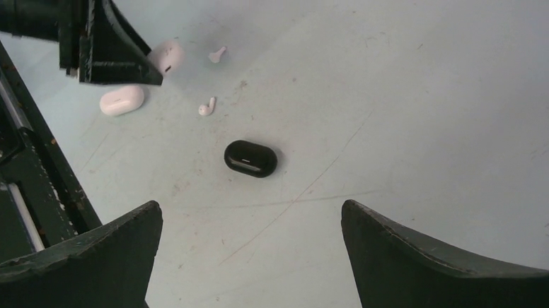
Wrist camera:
The tiny white plastic earbud located at (214, 56) is how far from the camera, in mm?

About 438 mm.

How far would my fingertips travel in a straight line to get to the white charging case located at (122, 100), in mm?

About 359 mm.

